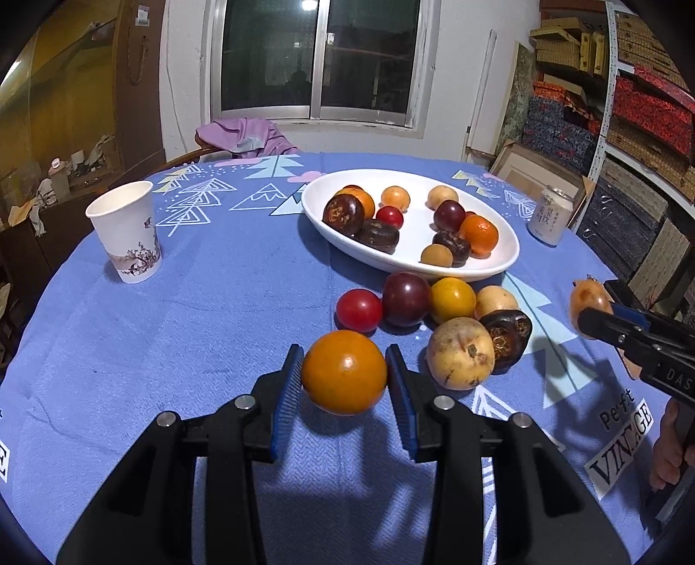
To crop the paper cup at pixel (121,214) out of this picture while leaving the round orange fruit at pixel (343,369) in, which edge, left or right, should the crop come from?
left
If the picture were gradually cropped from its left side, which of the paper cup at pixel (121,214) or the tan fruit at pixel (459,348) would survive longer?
the tan fruit
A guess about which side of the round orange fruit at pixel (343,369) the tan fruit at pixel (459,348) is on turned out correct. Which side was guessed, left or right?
right
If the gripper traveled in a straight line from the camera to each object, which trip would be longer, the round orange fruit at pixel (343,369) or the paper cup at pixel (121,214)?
the paper cup
